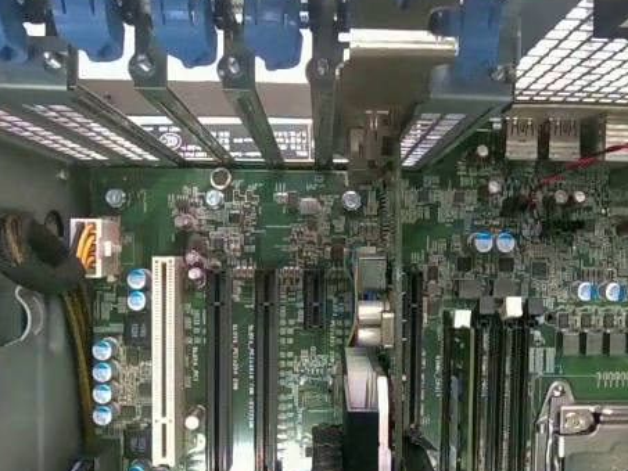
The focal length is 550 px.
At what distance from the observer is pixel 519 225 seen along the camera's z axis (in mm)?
235

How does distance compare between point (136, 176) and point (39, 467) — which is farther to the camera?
point (136, 176)

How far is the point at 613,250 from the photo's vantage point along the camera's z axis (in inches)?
9.19

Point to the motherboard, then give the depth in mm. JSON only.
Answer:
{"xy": [247, 214], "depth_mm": 238}

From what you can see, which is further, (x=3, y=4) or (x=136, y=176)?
(x=136, y=176)

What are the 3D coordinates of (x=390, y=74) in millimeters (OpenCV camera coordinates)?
(18, -38, 130)

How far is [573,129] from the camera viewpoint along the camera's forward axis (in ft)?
0.72

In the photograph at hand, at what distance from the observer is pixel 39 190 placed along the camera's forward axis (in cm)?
20.9

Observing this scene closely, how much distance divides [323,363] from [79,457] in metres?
0.10

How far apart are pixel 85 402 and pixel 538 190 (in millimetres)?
215

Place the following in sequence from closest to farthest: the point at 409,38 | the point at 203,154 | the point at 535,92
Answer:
the point at 409,38 < the point at 535,92 < the point at 203,154

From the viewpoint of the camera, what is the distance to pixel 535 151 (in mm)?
220

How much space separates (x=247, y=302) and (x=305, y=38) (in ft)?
0.44

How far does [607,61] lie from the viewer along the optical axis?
0.16 meters

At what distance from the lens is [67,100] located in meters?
0.14

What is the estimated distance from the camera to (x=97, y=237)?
0.701 ft

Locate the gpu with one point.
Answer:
(366, 414)

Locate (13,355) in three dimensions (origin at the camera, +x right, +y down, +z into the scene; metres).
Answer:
(-0.104, 0.042, 0.190)

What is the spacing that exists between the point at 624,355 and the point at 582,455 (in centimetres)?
4.8
